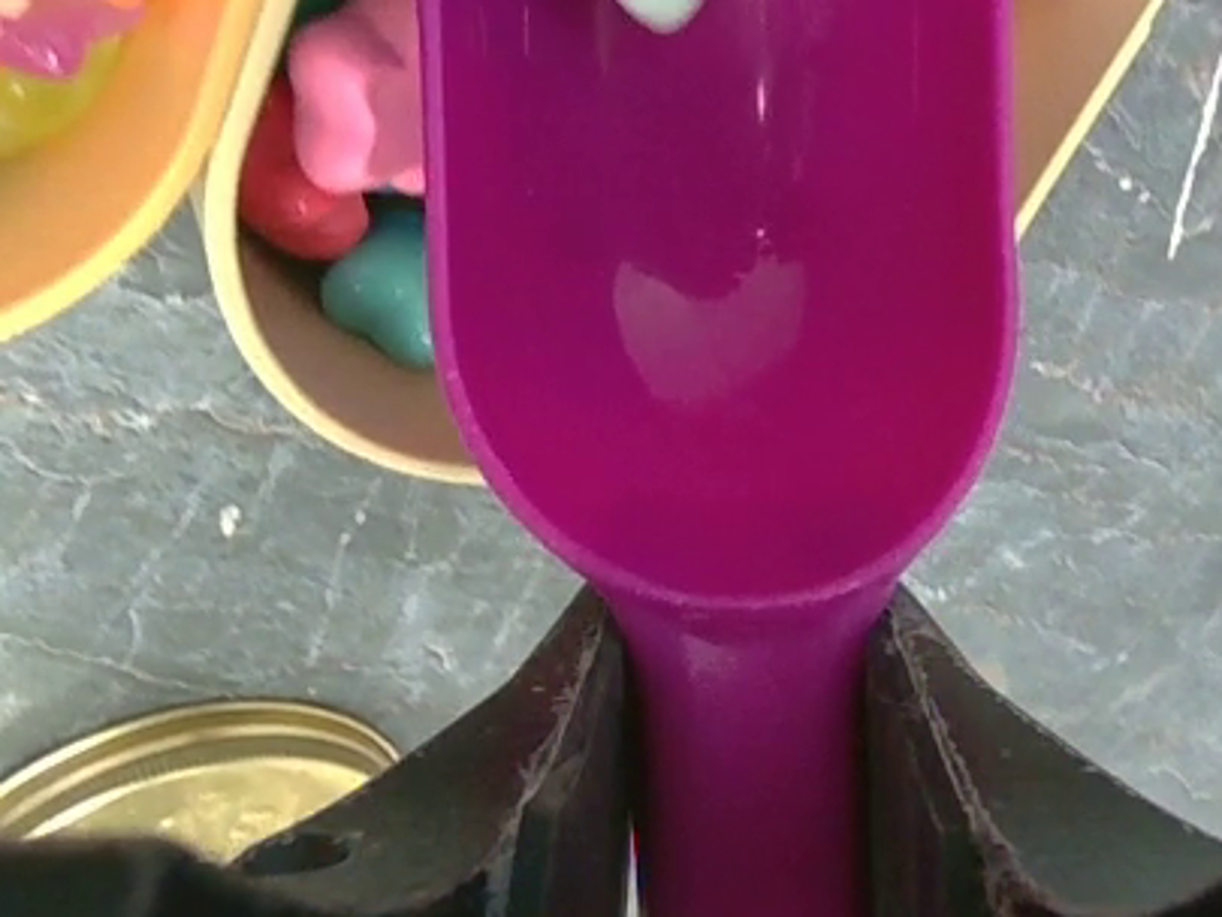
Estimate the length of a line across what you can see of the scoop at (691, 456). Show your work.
Real size: about 5.0 cm
Edge pixels: (479, 463), (989, 448)
Apparent size = sqrt((989 - 479)^2 + (463 - 448)^2) = 510 px
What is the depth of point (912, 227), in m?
0.14
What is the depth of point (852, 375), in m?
0.14
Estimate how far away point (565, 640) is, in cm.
12.1
